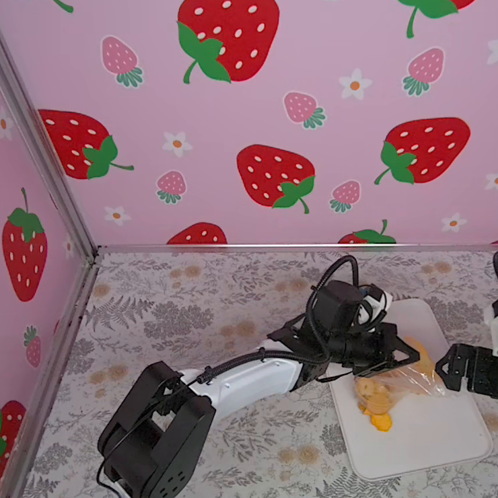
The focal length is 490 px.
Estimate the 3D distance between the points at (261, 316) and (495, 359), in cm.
56.1
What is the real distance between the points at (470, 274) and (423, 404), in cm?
39.3
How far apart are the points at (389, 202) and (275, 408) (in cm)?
55.5
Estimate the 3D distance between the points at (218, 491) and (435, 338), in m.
0.545
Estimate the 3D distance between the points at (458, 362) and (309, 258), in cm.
59.1
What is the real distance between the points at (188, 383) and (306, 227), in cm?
77.2
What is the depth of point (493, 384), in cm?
67.8
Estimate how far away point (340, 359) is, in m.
0.761
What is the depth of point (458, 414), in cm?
94.2
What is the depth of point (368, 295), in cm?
81.9
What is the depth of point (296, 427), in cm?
94.0
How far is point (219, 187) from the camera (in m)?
1.144
